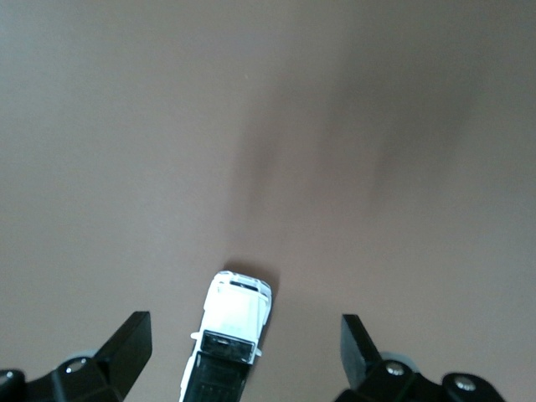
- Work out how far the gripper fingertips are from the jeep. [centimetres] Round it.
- 10 centimeters
